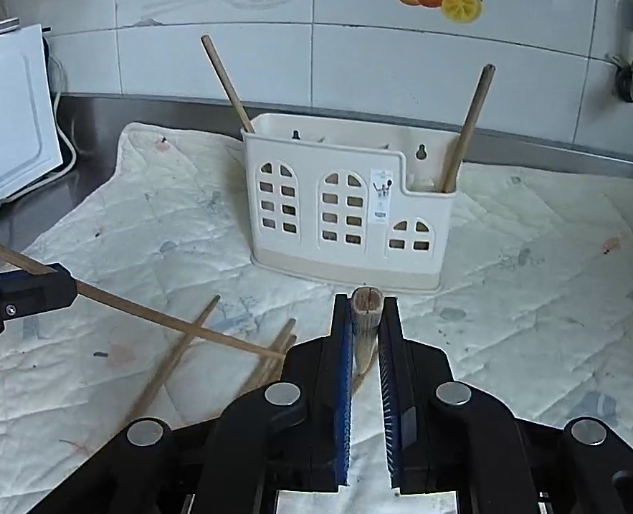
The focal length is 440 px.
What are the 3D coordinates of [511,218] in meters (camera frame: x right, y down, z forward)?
(0.230, -0.042, 0.485)

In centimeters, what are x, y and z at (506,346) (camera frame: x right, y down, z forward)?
(16.0, 8.1, 34.9)

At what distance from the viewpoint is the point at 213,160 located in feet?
1.918

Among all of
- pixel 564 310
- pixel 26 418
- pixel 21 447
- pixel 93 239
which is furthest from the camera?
pixel 93 239

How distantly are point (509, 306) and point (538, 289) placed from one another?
47 mm

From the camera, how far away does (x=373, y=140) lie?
40.3 cm

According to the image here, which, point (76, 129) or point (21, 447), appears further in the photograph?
point (76, 129)

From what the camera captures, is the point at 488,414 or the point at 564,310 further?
the point at 564,310

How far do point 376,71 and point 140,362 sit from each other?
15.92 inches

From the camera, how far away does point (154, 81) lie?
0.597m

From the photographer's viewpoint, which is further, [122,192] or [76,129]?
[76,129]

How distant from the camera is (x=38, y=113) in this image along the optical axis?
22.47 inches

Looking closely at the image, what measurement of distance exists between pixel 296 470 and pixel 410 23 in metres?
0.490

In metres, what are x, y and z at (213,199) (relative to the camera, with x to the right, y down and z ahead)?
(-0.136, -0.072, 0.564)

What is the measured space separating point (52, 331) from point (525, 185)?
0.522 metres

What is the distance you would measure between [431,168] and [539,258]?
175mm

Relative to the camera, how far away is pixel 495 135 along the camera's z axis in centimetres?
47.0

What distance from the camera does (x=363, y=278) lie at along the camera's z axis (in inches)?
16.52

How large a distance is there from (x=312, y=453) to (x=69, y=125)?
0.806 m

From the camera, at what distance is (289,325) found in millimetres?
381

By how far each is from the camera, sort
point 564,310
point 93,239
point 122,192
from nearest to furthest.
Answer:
1. point 564,310
2. point 93,239
3. point 122,192

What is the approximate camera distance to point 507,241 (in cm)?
48.1

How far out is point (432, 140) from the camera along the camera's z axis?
38.7 centimetres
